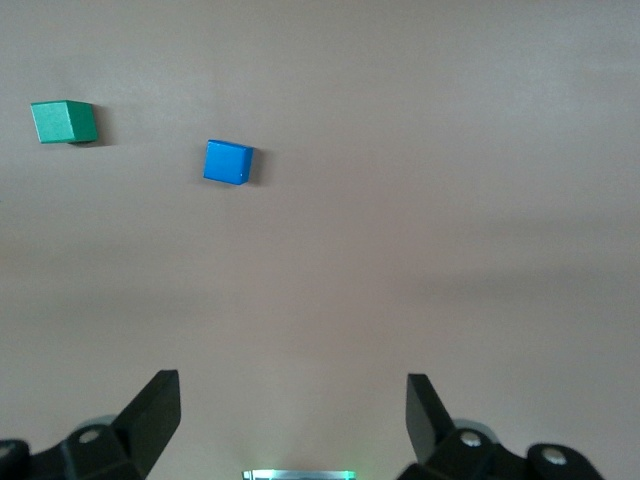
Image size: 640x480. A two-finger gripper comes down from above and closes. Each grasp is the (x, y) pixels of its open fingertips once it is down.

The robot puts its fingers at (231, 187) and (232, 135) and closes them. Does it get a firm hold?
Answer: Yes

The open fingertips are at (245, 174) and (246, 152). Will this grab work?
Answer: No

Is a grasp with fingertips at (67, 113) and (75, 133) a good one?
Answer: No

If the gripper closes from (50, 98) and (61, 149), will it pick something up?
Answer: Yes

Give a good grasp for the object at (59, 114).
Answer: [[63, 97], [77, 148]]

